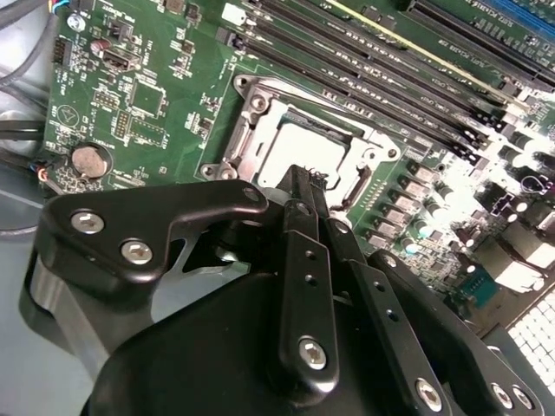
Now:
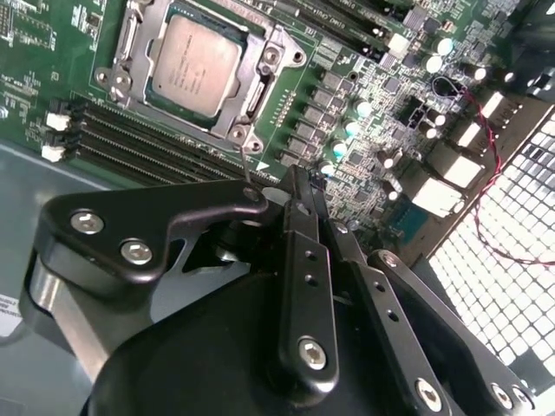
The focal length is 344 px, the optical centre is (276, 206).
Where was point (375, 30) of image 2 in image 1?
[466, 132]
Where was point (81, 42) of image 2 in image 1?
[192, 141]
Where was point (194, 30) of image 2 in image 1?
[303, 135]
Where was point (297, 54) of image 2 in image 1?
[391, 150]
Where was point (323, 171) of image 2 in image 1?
[407, 248]
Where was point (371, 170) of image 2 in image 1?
[449, 244]
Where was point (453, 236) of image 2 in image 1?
[533, 311]
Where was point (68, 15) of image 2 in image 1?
[182, 120]
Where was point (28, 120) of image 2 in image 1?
hidden
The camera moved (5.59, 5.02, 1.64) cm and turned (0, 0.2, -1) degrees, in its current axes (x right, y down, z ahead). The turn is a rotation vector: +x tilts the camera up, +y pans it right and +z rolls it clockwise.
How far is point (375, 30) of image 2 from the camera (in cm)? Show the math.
Match in image 1: (466, 132)
Lens distortion: small
With the camera's turn undone = (466, 132) rotated by (0, -0.2, 1) degrees = (466, 135)
Shift in y = 135 - 30 = 105 px
Pixels from centre = 135 - 206 = -71 px
Depth = (focal length * move down - pixels from centre * move ahead) / shift = (344 * 5.02 - (-71) * 1.64) / 105 = (1726.88 - (-116.44)) / 105 = 1843.32 / 105 = 17.6 cm
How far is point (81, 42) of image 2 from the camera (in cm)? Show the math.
Match in image 1: (192, 141)
Lens distortion: small
With the camera's turn undone = (192, 141) rotated by (0, -0.2, 1) degrees = (192, 139)
Shift in x = 192 - 81 = 111 px
Pixels from centre = 192 - 276 = -84 px
Depth = (focal length * move right - pixels from centre * move ahead) / shift = (344 * 5.59 - (-84) * 1.64) / 111 = (1922.96 - (-137.76)) / 111 = 2060.72 / 111 = 18.6 cm
